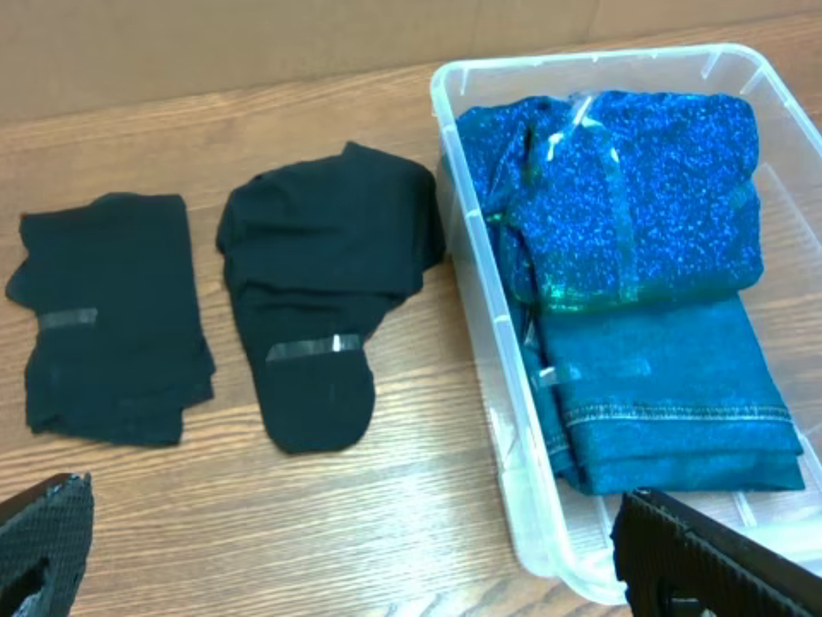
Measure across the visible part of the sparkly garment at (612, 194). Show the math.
Physical size ≈ 15.7 cm
Endpoints: (604, 93), (622, 303)
Size in the image = √((622 - 604)² + (303 - 93)²) = 211 px
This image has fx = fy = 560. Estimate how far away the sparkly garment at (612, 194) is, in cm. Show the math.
Distance = focal length × physical size / size in the image = 560 × 15.7 / 211 = 41.7 cm
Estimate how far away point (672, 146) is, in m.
0.395
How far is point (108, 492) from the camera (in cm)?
41.1
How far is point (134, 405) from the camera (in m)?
0.430
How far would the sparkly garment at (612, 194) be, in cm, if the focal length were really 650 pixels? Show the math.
Distance = focal length × physical size / size in the image = 650 × 15.7 / 211 = 48.4 cm
